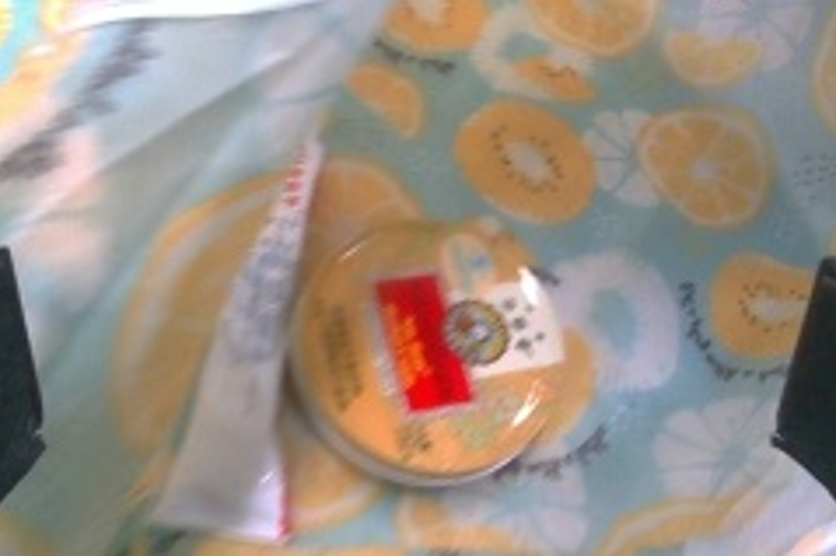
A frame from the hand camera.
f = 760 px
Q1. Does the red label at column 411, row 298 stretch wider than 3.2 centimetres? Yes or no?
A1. no

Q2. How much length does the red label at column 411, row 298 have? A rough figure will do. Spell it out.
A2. three centimetres

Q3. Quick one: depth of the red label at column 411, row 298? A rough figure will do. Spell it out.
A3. twenty centimetres

